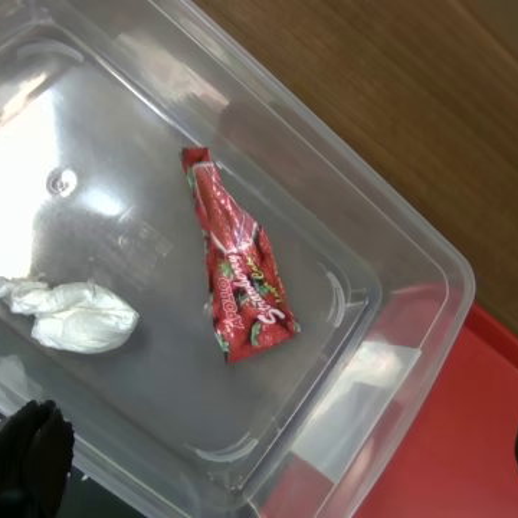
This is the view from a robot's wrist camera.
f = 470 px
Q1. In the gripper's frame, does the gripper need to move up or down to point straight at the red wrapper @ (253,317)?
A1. down

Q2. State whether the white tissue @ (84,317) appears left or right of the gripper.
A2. left

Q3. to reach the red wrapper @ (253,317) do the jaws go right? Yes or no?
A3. no

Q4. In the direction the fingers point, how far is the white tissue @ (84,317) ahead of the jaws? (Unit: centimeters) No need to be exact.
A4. approximately 14 centimeters

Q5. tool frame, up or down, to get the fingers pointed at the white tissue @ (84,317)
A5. down

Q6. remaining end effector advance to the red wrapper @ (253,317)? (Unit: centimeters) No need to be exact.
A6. approximately 18 centimeters

